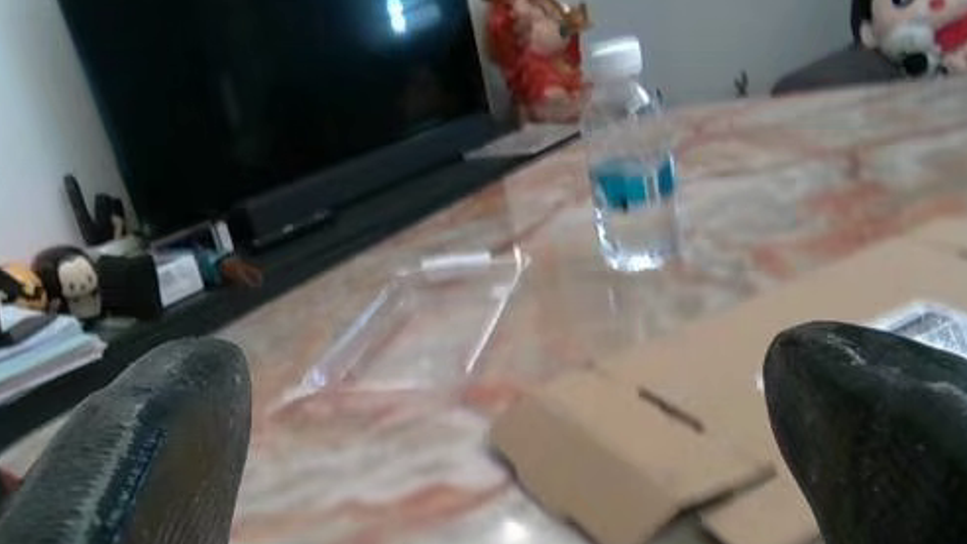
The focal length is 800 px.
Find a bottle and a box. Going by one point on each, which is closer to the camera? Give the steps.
Bottle: at (625, 130), depth ≈ 46.0 cm
Box: at (651, 435), depth ≈ 30.1 cm
Depths: 30.1 < 46.0
Answer: box
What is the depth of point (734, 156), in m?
0.693
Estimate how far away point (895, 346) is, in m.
0.081
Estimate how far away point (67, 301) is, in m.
1.372
